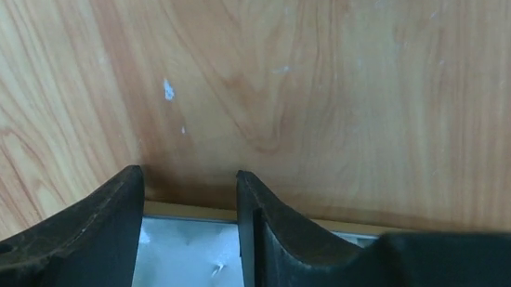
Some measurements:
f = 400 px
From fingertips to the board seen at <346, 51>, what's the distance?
Distance from the claw tips to the board seen at <346, 51> is estimated at 7.0 cm.
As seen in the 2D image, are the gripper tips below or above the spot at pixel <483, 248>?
The gripper tips appear above the spot at pixel <483, 248> in the 2D image.
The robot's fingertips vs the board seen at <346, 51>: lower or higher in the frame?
The robot's fingertips are lower in the frame.
